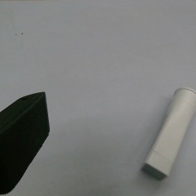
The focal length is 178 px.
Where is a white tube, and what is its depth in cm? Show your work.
Position in the image: (171, 132)
Edges: (161, 128), (183, 137)
Size in the image = √((183 - 161)² + (137 - 128)²) = 24 px
Real size ≈ 2.0 cm
Distance = focal length · real size / size in the image = 178 · 2.0 / 24 = 14.8 cm
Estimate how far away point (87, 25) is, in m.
0.279
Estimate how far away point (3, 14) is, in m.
0.275
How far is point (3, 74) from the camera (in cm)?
20.0
